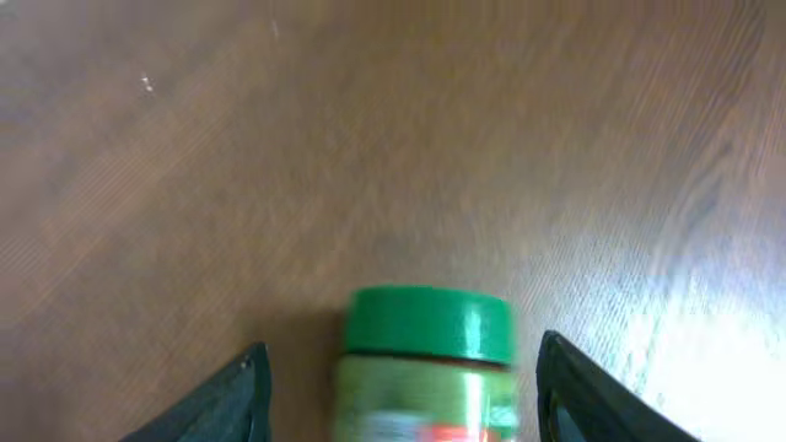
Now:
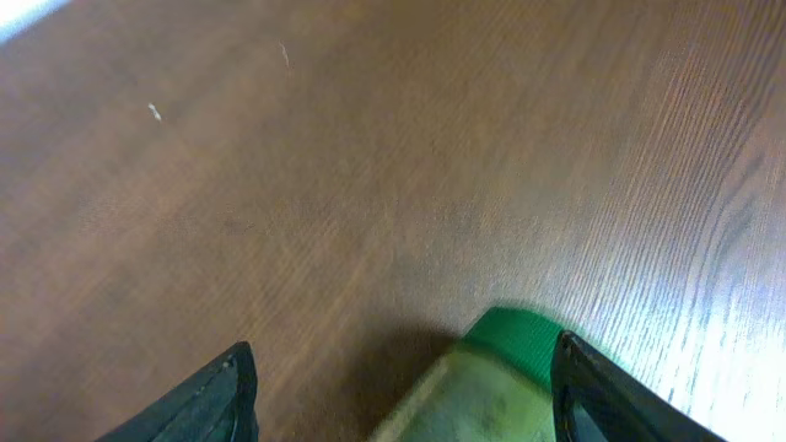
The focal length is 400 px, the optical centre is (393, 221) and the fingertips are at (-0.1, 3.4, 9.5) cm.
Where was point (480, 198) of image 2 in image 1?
[462, 175]
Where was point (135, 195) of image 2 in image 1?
[128, 164]
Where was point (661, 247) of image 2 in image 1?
[629, 224]
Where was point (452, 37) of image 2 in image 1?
[441, 17]
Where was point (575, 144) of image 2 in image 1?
[555, 125]
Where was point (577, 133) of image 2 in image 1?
[558, 114]
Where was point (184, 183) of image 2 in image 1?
[175, 154]
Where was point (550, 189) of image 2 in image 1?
[529, 168]
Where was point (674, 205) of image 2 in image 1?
[646, 184]
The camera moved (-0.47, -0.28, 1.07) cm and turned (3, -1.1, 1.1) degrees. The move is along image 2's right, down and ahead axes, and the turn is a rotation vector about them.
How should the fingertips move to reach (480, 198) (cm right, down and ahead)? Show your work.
Match in image 1: (462, 175)
Lens distortion: small, but the shift is too small to rely on once the turn is undone
Estimated depth: about 22.3 cm
Right of the camera = (x - centre x) * depth / focal length = (480 - 393) * 22.3 / 400 = 4.9 cm
Down from the camera = (y - centre y) * depth / focal length = (198 - 221) * 22.3 / 400 = -1.3 cm
From the fingertips = (right, down, depth) - fingertips = (4.9, -1.3, 22.3) - (-0.1, 3.4, 9.5) = (5.0, -4.7, 12.8) cm
Is that point where the fingertips would close? no
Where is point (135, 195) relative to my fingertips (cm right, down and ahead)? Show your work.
Match in image 1: (128, 164)
Lens distortion: small
With the camera's turn undone = (128, 164) rotated by (-3, 1.1, -1.1) degrees = (140, 191)
Disparity in x = 140 - 135 = 5 px, too small to triangulate
Estimated depth: about 19.9 cm
Right of the camera: about -13.0 cm
Down from the camera: about -1.3 cm
From the fingertips = (right, down, depth) - fingertips = (-13.0, -1.3, 19.9) - (-0.1, 3.4, 9.5) = (-12.9, -4.7, 10.4) cm
Is that point where the fingertips would close? no
